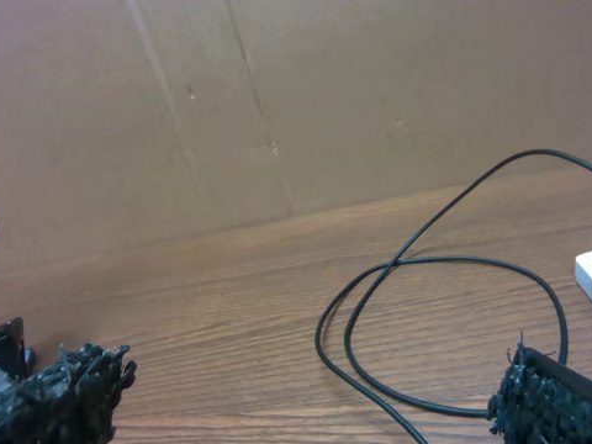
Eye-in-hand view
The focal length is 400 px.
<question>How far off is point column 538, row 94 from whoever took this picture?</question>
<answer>524 millimeters</answer>
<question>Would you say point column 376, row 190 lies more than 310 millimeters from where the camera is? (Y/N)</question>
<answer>Y</answer>
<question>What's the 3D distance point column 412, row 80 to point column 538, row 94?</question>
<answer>171 millimeters</answer>
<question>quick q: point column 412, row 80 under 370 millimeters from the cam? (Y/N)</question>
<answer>N</answer>
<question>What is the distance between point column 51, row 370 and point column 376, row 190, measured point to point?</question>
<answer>582 millimeters</answer>
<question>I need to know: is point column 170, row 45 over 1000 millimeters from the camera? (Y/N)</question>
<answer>N</answer>
